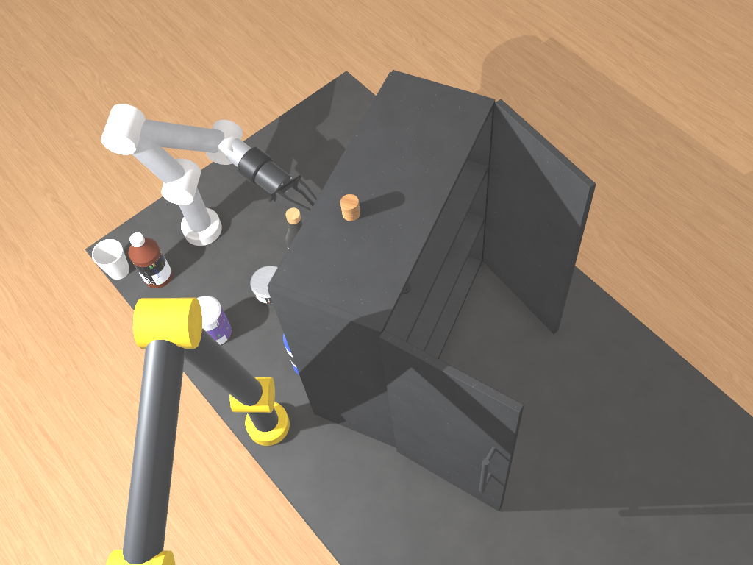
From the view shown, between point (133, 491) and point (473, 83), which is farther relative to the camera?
point (473, 83)

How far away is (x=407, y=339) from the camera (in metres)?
1.493

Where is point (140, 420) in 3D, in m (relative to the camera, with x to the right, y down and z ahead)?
(-0.312, 0.182, 1.133)

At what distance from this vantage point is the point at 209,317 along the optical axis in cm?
183.4

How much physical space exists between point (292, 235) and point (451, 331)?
1.339ft

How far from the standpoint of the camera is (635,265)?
2813mm

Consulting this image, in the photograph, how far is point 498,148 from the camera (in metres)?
1.593

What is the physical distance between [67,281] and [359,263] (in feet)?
6.185

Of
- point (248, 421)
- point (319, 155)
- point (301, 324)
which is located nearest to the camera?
point (301, 324)

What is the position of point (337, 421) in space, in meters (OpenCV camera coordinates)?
(-0.082, 0.290, 1.798)

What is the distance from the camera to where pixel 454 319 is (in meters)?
1.900

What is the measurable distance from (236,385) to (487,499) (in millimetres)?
557

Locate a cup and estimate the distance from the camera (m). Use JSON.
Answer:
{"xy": [111, 258], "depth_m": 2.030}

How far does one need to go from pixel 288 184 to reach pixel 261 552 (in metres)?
1.111

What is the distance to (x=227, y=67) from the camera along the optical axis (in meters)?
3.374

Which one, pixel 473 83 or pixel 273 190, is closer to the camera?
pixel 273 190

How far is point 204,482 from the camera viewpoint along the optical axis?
2.558 meters

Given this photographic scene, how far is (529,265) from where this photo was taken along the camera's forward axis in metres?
1.775
